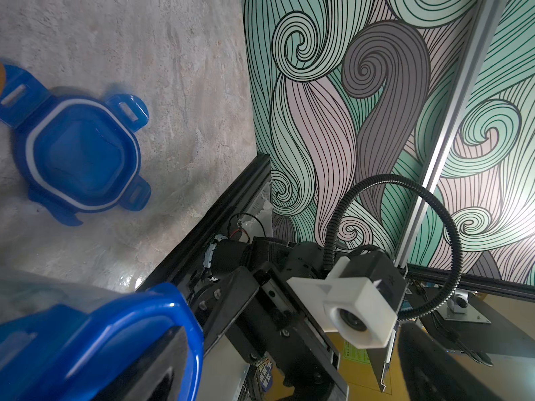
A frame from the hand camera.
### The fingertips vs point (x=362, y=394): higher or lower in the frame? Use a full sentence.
The fingertips are higher in the frame.

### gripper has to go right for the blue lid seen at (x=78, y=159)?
No

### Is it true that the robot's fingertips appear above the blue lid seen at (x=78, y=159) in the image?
No.

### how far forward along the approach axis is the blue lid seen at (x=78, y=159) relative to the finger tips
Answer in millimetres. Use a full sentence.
Along the gripper's pointing direction, the blue lid seen at (x=78, y=159) lies ahead of the fingertips by 110 millimetres.

